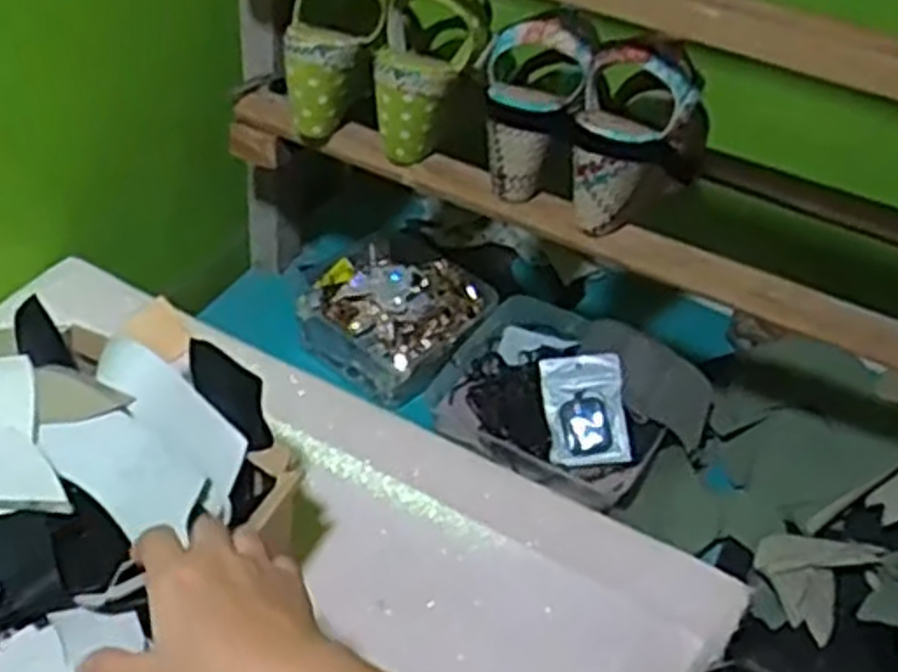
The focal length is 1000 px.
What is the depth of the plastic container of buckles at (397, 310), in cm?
101.5
